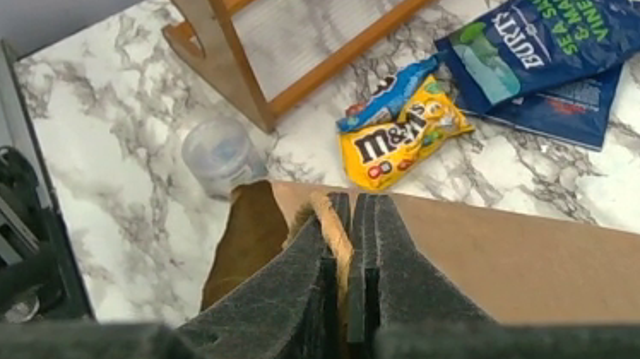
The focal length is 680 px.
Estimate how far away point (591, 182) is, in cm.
56.4
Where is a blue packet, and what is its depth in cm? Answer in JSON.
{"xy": [572, 28], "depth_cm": 61.6}
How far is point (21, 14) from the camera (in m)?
0.794
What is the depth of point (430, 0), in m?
0.721
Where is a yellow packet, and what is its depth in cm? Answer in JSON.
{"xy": [380, 151], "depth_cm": 58.3}
